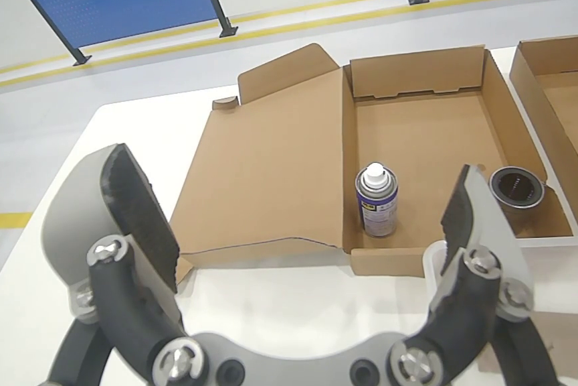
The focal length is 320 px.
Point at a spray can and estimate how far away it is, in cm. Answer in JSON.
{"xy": [377, 200], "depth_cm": 32.4}
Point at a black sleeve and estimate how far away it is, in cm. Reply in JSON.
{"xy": [516, 189], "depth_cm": 33.2}
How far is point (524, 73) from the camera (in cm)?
43.9
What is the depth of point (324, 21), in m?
2.29
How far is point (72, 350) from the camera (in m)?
0.07
